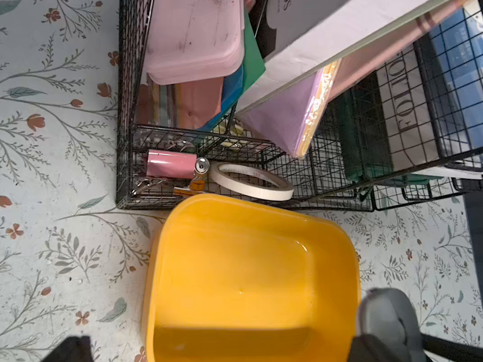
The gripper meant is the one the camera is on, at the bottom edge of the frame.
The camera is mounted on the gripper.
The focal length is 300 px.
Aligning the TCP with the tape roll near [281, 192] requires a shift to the right.
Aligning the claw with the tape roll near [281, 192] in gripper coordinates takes 65 millimeters right and 60 millimeters down.
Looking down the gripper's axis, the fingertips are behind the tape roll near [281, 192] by 199 millimeters.
